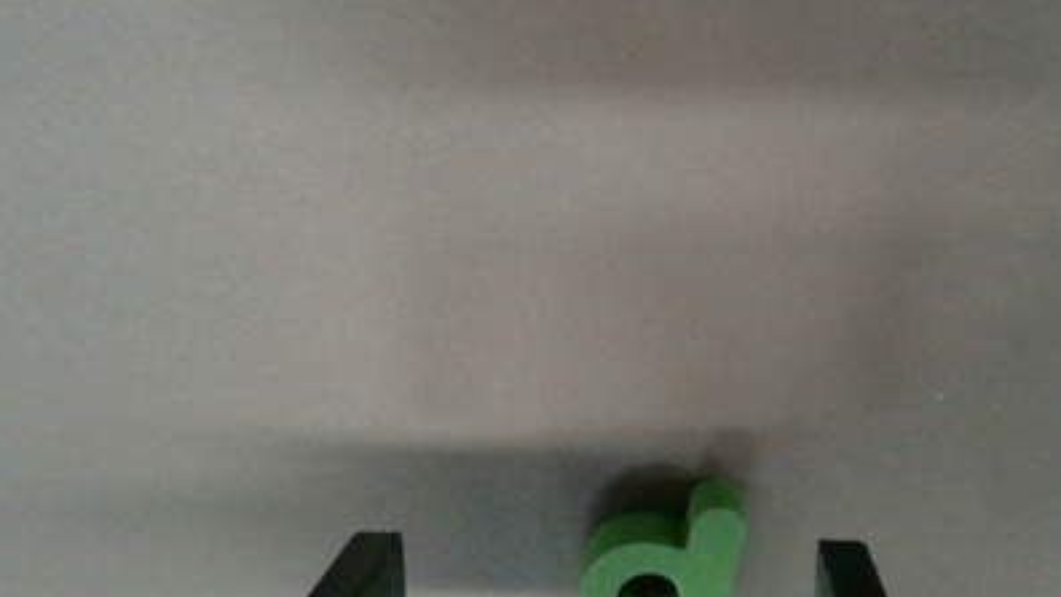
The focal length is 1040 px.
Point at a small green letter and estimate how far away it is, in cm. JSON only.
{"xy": [655, 571], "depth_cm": 16.4}
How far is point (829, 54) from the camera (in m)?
0.144
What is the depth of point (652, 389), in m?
0.164
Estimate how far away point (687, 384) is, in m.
0.163
